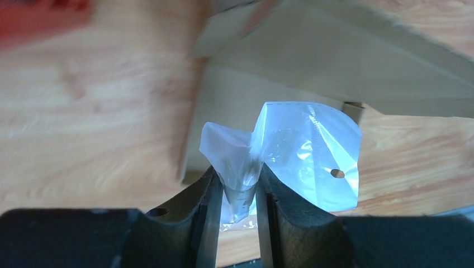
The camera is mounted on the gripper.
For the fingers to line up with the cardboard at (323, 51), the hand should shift 2.2 in right.
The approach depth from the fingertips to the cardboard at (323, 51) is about 2.7 in.
